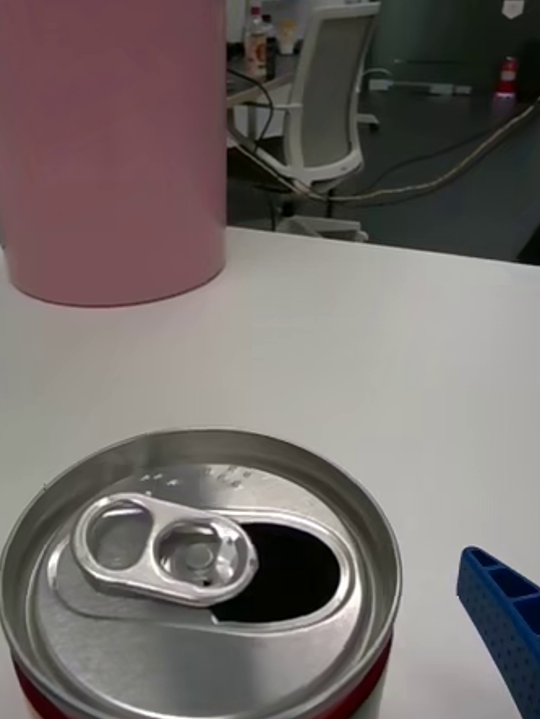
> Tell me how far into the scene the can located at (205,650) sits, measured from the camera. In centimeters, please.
7.1 cm
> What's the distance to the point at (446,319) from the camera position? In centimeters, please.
37.1 cm
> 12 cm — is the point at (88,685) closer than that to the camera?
Yes
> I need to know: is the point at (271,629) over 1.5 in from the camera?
Yes
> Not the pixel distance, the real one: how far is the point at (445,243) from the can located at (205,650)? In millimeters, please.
3062 mm
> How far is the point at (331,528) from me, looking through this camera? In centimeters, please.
8.8 cm
